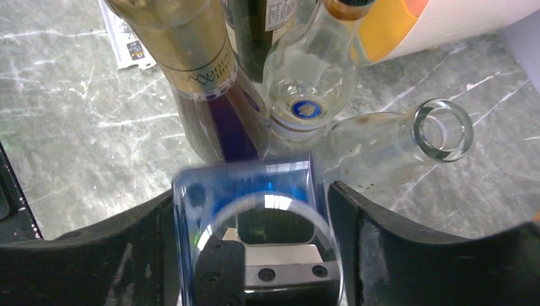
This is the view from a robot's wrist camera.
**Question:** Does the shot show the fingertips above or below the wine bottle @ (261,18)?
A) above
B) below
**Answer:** B

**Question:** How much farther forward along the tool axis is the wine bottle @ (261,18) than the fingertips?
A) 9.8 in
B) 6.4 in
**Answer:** B

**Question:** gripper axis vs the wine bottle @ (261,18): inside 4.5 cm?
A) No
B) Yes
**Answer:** B

